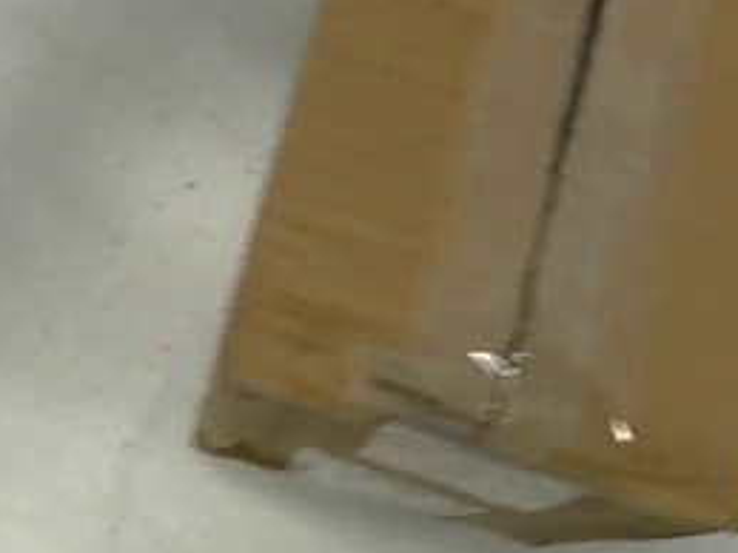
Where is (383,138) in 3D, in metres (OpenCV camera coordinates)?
(0.003, -0.028, 0.231)

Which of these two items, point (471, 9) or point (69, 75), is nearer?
point (471, 9)

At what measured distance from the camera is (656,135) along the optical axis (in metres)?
0.236

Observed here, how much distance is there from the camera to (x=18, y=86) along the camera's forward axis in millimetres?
365

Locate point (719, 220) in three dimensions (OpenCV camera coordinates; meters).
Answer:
(0.072, -0.011, 0.236)

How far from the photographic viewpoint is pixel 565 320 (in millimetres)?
231

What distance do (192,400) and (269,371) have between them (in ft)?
0.485

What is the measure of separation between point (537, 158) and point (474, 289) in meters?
0.030

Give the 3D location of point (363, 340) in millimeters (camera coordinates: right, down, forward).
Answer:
(-1, 13, 227)

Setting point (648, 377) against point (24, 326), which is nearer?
point (648, 377)

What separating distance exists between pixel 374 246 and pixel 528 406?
45 mm

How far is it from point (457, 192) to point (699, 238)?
0.051 meters

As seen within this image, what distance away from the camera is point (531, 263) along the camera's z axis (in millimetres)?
232

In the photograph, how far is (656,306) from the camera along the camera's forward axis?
23.4 centimetres

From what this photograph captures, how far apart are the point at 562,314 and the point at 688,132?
46mm

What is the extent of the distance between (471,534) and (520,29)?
0.193 m

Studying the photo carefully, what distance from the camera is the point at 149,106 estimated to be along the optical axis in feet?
1.208

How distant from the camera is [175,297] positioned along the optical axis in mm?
366

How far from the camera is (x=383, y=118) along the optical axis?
23.1 cm

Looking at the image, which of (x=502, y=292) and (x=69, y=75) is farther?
(x=69, y=75)

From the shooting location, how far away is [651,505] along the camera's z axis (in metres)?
0.234
